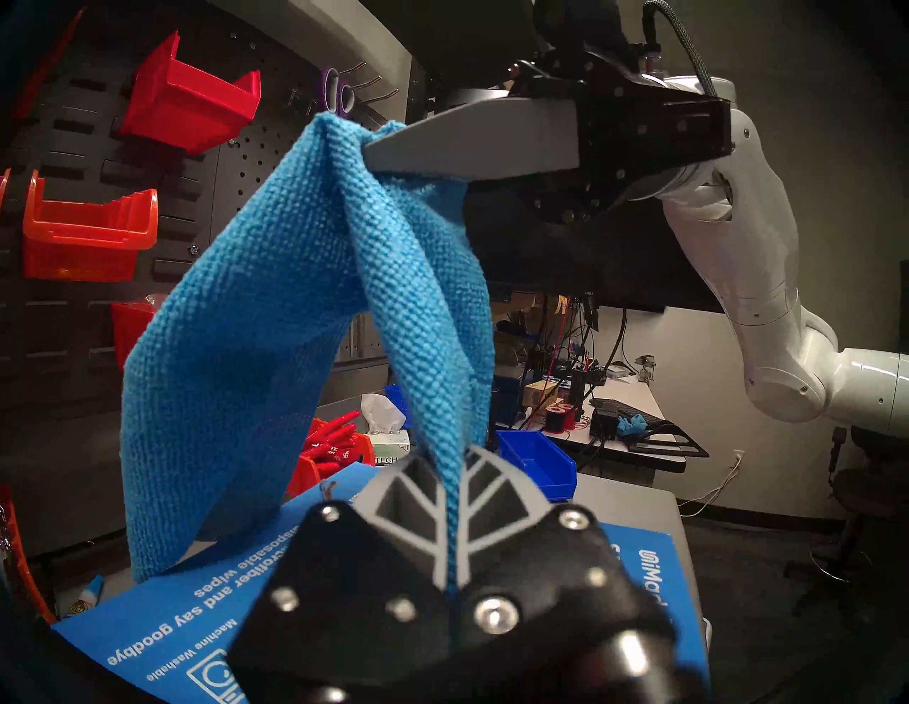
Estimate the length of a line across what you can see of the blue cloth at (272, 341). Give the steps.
True size ≈ 12.9 cm
Edge pixels: (126, 362), (490, 311)
Size in pixels = √((490 − 126)² + (362 − 311)²) = 368 px
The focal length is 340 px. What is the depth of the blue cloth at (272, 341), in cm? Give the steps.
Depth = focal length × true size / size in pixels = 340 × 12.9 / 368 = 11.9 cm
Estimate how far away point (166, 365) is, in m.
0.099
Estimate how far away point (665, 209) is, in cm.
30.6
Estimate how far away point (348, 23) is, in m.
0.643
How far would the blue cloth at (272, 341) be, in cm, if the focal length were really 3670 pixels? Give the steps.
Depth = focal length × true size / size in pixels = 3670 × 12.9 / 368 = 128.6 cm
